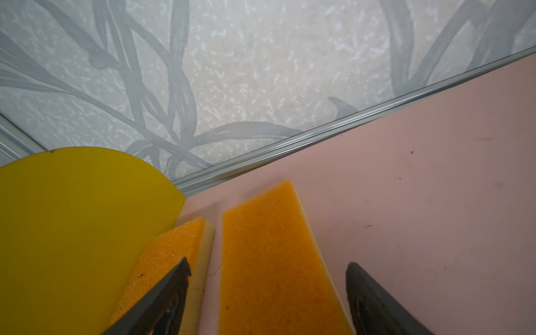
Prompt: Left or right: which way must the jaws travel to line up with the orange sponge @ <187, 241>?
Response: left

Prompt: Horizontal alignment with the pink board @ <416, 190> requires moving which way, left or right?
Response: right

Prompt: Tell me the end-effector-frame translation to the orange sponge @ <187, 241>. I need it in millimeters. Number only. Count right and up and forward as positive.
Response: -71, -45, +63

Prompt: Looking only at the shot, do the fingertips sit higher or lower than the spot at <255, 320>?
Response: higher

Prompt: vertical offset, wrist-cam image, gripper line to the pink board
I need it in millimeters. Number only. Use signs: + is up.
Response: +16

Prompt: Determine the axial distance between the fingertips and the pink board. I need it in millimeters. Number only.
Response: 47

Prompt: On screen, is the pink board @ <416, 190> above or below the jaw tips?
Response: above

